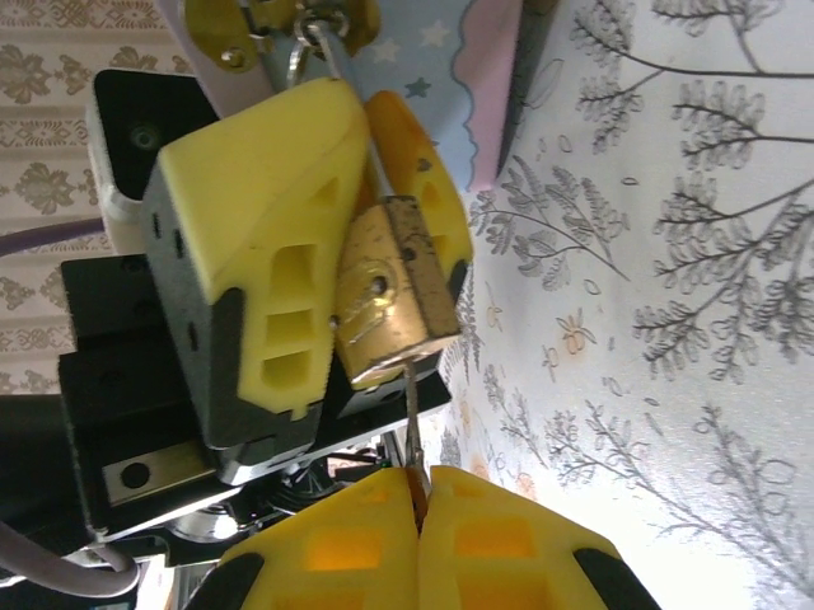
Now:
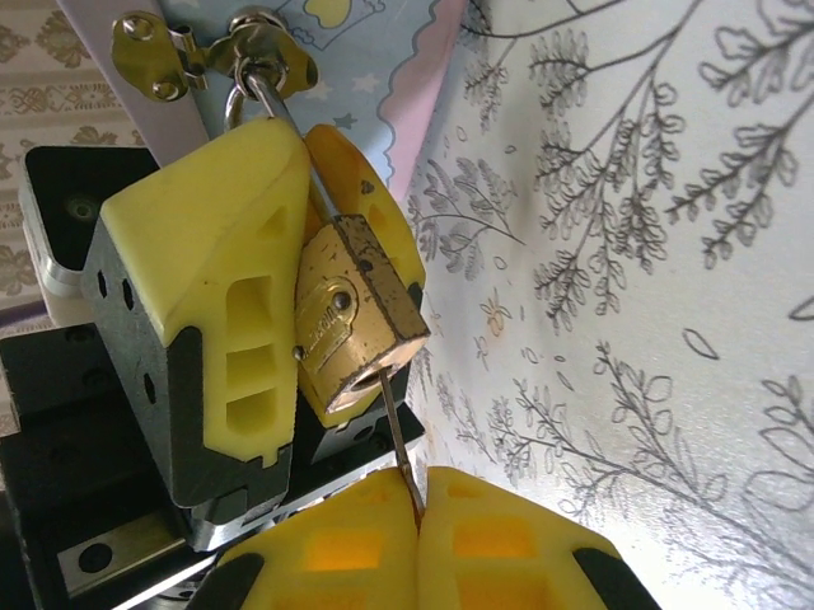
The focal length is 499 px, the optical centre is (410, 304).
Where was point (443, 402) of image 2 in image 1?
[489, 391]
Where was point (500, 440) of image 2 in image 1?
[557, 449]
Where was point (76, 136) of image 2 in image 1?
[116, 57]
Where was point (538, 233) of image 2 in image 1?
[650, 275]
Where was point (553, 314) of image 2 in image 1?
[653, 358]
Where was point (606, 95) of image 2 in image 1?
[776, 170]
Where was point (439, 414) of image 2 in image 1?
[482, 401]
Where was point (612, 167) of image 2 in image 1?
[767, 244]
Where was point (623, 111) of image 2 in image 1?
[797, 193]
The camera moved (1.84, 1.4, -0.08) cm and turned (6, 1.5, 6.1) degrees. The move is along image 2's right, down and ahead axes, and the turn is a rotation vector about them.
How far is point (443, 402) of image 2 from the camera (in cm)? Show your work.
Same point in image 1: (489, 391)
Lens distortion: small
Without the rotation = (489, 391) rotated by (-6, -1.5, -6.1) degrees = (489, 437)
Disparity in x = 489 - 443 = 46 px
Pixels from centre = 489 - 410 = 79 px
Depth = (focal length × move right - pixels from centre × move ahead) / disparity = (499 × 1.84 - 79 × (-0.08)) / 46 = (918.16 - (-6.32)) / 46 = 924.48 / 46 = 20.1 cm
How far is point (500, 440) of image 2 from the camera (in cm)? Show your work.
Same point in image 1: (557, 449)
Lens distortion: small
Without the rotation = (557, 449) rotated by (-6, -1.5, -6.1) degrees = (566, 490)
Disparity in x = 566 - 500 = 66 px
Pixels from centre = 566 - 410 = 156 px
Depth = (focal length × move right - pixels from centre × move ahead) / disparity = (499 × 1.84 - 156 × (-0.08)) / 66 = (918.16 - (-12.48)) / 66 = 930.64 / 66 = 14.1 cm
